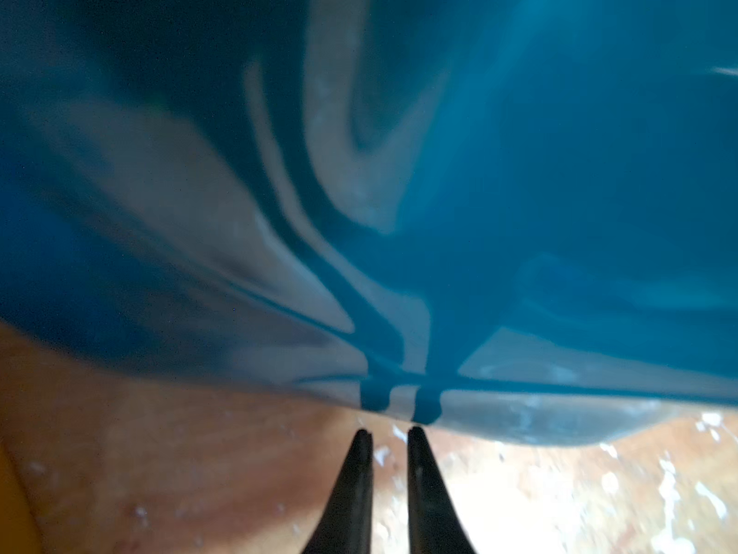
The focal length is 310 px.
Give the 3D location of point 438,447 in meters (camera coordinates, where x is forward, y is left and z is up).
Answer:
(0.129, -0.029, -0.066)

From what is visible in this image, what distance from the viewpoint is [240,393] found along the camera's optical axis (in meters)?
0.131

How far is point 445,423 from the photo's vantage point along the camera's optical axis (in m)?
0.130

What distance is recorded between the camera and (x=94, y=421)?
128mm

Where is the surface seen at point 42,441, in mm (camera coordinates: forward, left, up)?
(127, 124, -58)

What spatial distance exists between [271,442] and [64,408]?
0.081 meters

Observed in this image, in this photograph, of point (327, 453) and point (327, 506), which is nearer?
point (327, 506)

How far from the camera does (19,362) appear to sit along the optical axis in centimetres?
13.1

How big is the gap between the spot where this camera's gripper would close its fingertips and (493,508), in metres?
0.067

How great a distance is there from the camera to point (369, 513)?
8.6cm

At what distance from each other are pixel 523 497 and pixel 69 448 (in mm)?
180

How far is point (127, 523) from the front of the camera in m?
0.123

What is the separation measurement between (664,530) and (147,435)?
0.215 meters

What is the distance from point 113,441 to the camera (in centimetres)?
12.7

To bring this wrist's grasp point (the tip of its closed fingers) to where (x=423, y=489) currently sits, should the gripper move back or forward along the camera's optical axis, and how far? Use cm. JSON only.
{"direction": "back", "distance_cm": 2.6}

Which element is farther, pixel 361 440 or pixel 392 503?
pixel 392 503

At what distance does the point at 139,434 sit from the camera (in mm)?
128

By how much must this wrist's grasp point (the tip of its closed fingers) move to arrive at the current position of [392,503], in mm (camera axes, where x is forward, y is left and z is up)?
(29, -4, -37)

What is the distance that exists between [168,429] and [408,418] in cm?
9.6

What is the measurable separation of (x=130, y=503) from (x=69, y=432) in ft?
0.116

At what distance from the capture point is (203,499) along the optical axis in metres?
0.125

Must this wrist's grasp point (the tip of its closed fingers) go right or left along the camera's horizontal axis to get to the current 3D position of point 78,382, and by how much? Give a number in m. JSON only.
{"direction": "left", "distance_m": 0.120}

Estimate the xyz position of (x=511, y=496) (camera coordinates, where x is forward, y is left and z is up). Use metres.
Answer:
(0.127, -0.059, -0.084)

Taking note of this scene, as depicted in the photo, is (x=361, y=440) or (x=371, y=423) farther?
(x=371, y=423)

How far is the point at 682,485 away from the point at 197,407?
207 mm
